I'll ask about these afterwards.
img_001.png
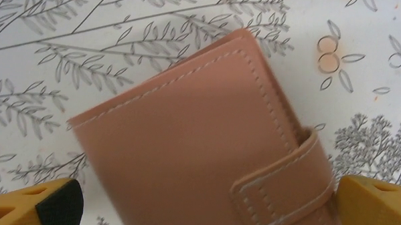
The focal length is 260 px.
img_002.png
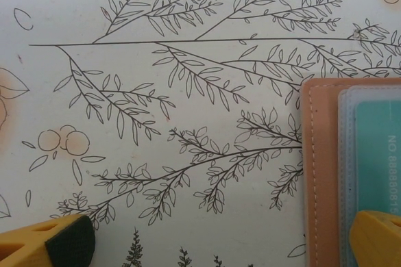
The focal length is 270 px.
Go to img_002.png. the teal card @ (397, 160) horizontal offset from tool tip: right: 2.5 inches
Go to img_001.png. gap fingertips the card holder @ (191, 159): 0.6 inches
